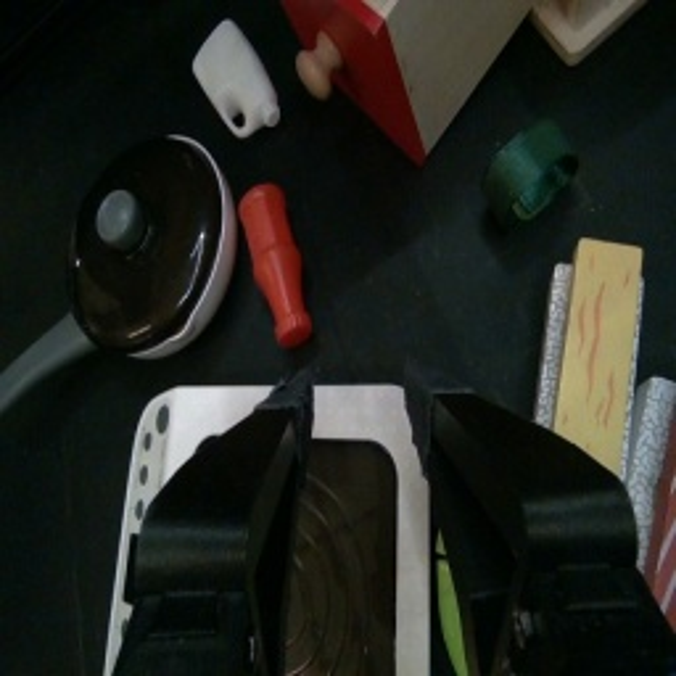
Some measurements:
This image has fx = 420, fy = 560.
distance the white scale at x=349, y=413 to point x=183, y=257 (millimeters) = 119
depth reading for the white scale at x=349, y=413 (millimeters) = 198
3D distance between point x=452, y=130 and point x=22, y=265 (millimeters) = 341
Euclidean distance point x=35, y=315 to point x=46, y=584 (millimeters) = 150
